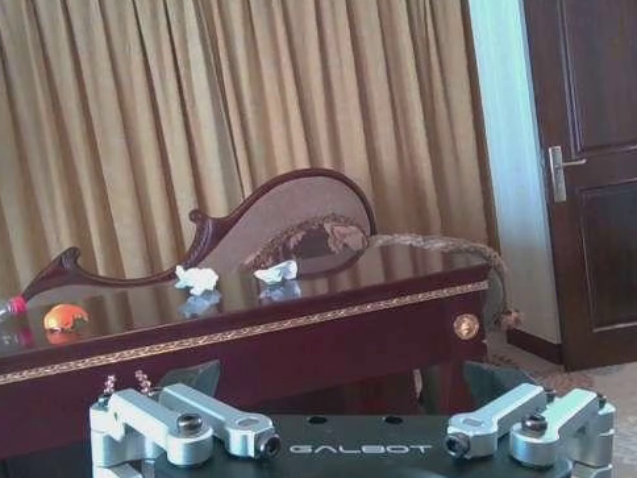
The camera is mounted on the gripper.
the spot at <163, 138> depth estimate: 2.8 m
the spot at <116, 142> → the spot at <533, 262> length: 2.2 m
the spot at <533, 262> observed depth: 2.4 m
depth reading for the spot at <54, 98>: 2.7 m
